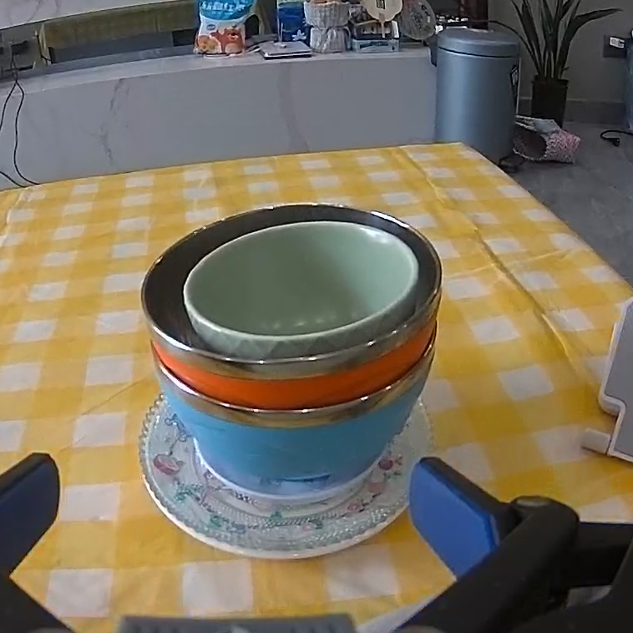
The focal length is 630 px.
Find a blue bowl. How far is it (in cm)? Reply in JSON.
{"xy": [341, 440], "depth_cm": 23.2}
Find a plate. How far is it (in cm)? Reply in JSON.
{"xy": [220, 516], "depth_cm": 27.3}
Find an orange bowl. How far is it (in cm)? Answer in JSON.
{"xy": [336, 387], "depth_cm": 21.8}
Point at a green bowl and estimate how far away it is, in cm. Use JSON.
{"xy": [313, 286], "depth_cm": 28.2}
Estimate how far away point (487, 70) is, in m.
1.502
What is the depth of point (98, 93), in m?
1.698
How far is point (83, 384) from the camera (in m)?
0.382
